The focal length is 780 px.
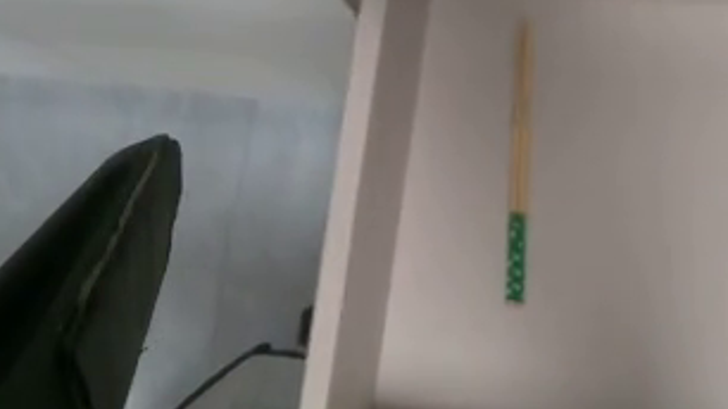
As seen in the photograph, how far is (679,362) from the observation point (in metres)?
0.602

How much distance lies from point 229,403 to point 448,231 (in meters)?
0.323

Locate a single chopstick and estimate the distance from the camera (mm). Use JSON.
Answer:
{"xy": [517, 165], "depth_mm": 647}

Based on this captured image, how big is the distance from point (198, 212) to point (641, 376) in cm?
70.2

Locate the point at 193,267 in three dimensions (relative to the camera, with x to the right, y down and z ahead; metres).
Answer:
(-0.238, 0.089, 1.130)

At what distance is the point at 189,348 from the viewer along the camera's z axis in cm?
113.0

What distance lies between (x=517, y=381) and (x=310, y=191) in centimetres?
52.4

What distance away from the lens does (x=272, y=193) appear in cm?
110.0

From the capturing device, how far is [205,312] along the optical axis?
3.686ft

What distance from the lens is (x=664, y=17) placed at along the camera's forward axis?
606 mm

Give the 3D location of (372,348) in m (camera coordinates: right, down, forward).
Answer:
(0.008, 0.114, 0.624)

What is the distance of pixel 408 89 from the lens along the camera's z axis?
623mm

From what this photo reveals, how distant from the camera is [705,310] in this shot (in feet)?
1.971

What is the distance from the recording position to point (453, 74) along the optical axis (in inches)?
25.77

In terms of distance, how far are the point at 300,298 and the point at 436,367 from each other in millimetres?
465
